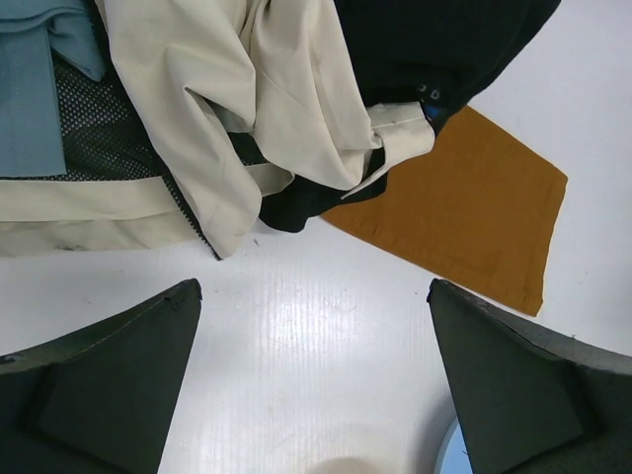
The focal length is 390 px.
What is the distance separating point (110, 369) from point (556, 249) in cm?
47.8

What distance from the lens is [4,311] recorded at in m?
0.25

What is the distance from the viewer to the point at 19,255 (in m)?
0.25

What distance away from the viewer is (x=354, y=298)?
13.43 inches

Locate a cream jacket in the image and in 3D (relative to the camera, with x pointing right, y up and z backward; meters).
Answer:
(197, 89), at (-0.053, 0.067, -0.169)

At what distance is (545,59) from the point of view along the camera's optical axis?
0.47 metres

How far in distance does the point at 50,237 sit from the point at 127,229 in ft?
0.15

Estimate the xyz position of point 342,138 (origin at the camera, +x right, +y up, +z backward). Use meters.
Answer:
(0.012, 0.054, -0.200)

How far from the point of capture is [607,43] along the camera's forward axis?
0.52 metres

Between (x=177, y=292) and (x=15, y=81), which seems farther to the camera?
(x=15, y=81)

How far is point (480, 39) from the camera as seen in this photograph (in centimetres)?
17.7

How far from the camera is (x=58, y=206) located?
0.24 m

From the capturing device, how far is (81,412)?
0.249 ft

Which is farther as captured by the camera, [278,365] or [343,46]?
[278,365]

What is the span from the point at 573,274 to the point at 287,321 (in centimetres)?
34.7

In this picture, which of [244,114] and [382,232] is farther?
[382,232]

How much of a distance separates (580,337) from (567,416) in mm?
455

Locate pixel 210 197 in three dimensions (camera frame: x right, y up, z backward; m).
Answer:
(-0.064, 0.028, -0.231)
